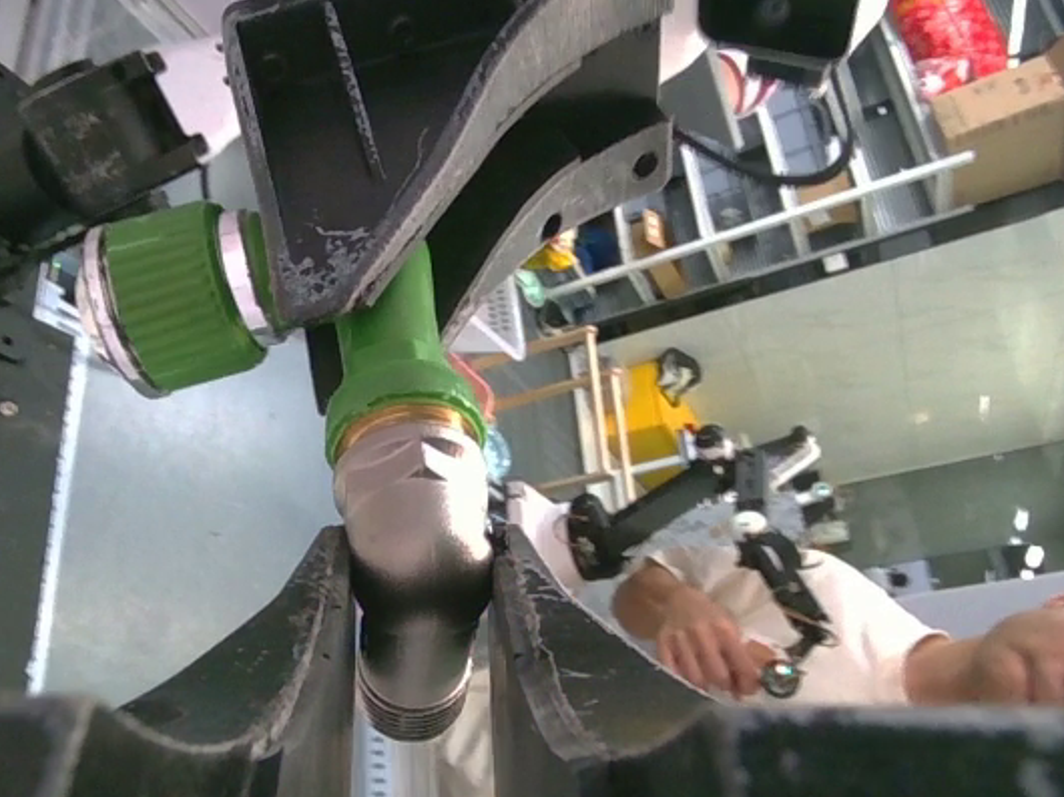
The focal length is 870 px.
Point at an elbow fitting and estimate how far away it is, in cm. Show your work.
Location: (410, 458)
Endpoints: (406, 406), (426, 738)
Size in the image = sqrt((426 - 406)**2 + (738 - 406)**2) = 333 px
True size ~ 5.5 cm
Depth = focal length * true size / size in the image = 870 * 5.5 / 333 = 14.4 cm
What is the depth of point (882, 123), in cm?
408.4
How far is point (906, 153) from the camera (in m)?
4.008
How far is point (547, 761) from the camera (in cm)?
6.5
